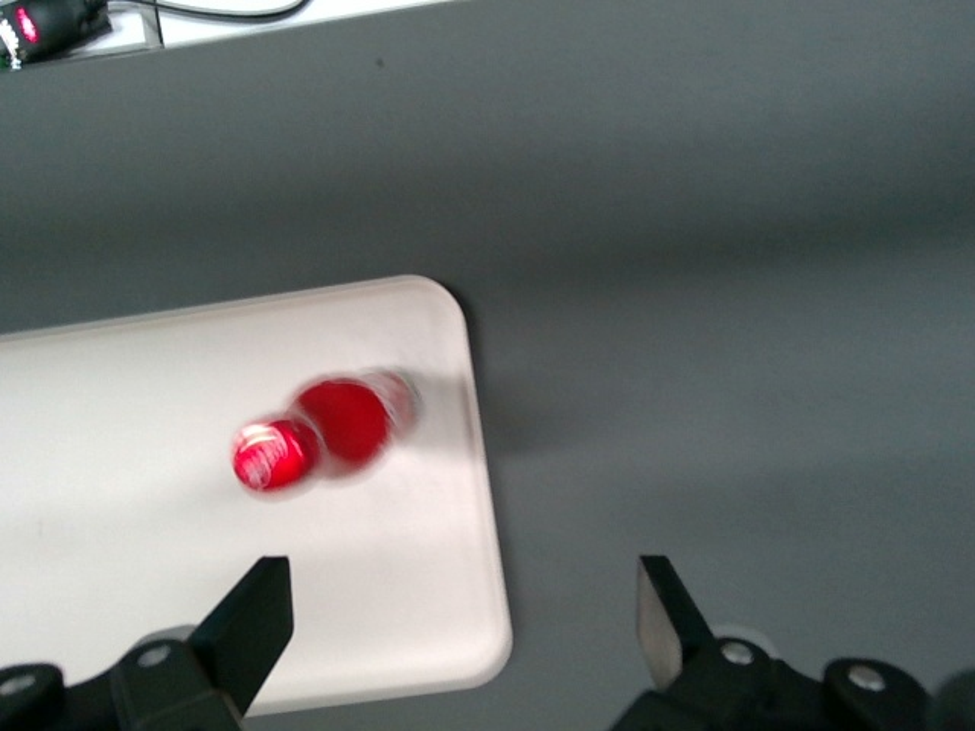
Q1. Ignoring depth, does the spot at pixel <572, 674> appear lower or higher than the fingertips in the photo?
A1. lower

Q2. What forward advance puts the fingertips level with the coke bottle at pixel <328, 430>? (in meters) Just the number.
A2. 0.11

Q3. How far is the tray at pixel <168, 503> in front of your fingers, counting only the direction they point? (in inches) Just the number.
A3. 9

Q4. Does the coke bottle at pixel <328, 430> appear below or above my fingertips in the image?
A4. above

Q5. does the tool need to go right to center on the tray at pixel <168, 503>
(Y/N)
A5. N

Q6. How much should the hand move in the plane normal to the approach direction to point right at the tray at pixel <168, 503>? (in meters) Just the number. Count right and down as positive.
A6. [-0.21, 0.07]

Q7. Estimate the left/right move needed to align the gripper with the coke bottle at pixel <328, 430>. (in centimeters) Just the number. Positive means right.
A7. -6

